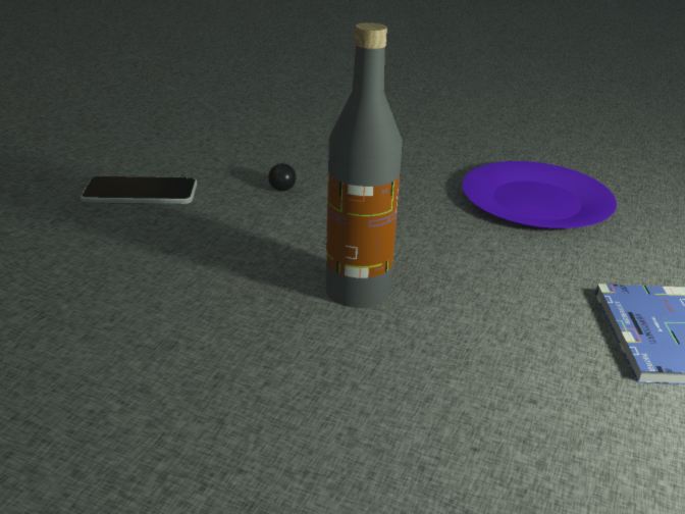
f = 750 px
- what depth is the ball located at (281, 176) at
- 106.6 cm
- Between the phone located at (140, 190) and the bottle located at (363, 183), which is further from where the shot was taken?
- The phone
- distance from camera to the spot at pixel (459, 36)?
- 189.3 cm
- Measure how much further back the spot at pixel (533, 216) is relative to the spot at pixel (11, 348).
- 27.6 cm
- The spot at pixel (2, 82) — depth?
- 145.4 cm
